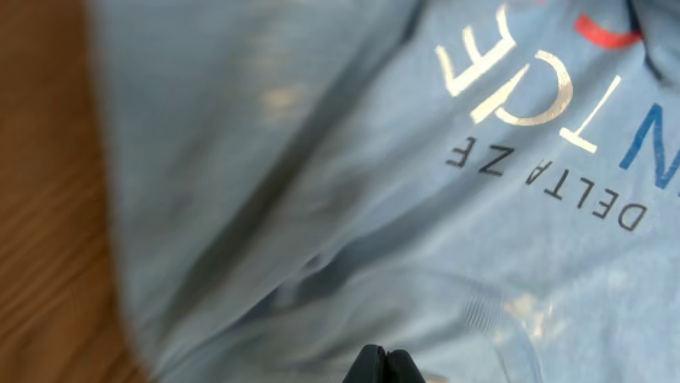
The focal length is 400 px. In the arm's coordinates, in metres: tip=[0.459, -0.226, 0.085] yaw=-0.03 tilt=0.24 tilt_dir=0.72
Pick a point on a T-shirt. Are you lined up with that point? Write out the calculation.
T-shirt: at (458, 180)
Going straight down, the gripper lands at: (350, 240)
Error right in the picture ≈ 0.049 m
Error up in the picture ≈ 0.026 m
Picture right, in the arm's axes = (cos(yaw), sin(yaw)) = (cos(-0.03), sin(-0.03)) = (1.000, -0.030)
Picture up, in the arm's axes = (-sin(yaw), cos(yaw)) = (0.030, 1.000)
Move = error right × picture right + error up × picture up = 0.049 × (1.000, -0.030) + 0.026 × (0.030, 1.000) = (0.050, 0.025) m
New position = tip + move = (0.459, -0.226) + (0.050, 0.025) = (0.509, -0.201) m
Distance to move = √(0.050² + 0.025²) = 0.056 m
Lined up (within 0.02 m)? 0.056 ≥ 0.02, so no
